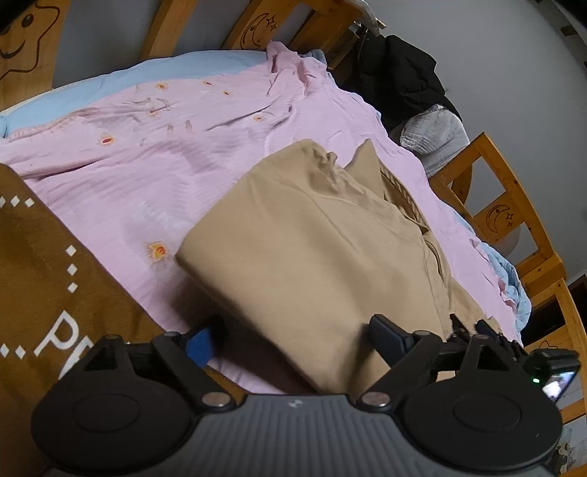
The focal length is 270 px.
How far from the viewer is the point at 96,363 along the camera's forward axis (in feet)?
0.23

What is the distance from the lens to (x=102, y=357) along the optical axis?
0.07 m

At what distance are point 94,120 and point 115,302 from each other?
0.16 metres

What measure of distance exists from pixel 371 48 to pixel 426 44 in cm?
135.2

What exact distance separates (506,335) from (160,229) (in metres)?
0.74

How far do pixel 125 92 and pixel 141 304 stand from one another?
213 millimetres

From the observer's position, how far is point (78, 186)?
0.12m

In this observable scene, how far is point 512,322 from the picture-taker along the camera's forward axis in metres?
0.59

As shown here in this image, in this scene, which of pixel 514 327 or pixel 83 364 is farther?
pixel 514 327

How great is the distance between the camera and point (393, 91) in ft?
2.52

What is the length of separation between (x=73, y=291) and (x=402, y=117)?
3.444 feet

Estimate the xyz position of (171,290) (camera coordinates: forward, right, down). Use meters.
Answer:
(0.132, -0.066, 0.019)

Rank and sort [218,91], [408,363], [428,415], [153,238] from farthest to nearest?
[218,91] → [153,238] → [408,363] → [428,415]

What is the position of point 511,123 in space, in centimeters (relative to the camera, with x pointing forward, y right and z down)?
(149.6, 175.5, -107.2)

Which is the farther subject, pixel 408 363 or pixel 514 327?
pixel 514 327

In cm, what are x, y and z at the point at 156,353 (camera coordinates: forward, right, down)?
(8.0, -4.8, 3.4)

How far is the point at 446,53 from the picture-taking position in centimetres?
143.5

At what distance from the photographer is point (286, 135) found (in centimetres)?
31.2

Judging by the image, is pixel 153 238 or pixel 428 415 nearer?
pixel 428 415

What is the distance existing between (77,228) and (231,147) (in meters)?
0.16

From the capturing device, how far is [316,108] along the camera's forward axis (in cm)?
39.2

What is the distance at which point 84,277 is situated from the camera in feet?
0.32

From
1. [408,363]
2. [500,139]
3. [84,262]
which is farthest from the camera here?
[500,139]
